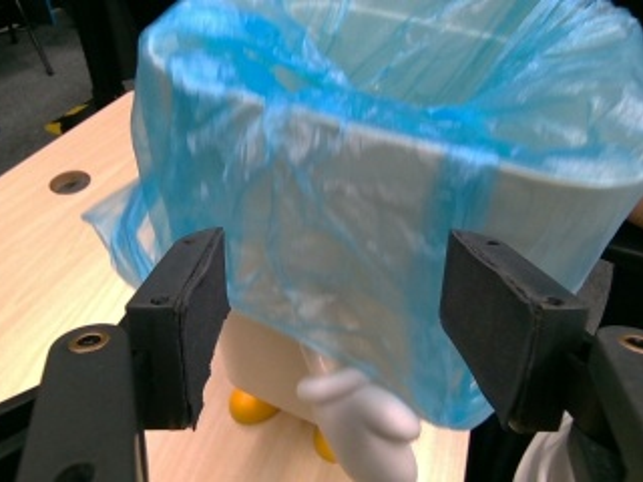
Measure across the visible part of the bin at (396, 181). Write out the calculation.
Actual size ~ 15.8 cm
Edge pixels: (141, 36), (602, 250)
Size in pixels = sqrt((602 - 141)**2 + (250 - 36)**2) = 508 px
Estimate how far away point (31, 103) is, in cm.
183.7
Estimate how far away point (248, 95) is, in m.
0.123
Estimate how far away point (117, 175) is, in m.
0.567
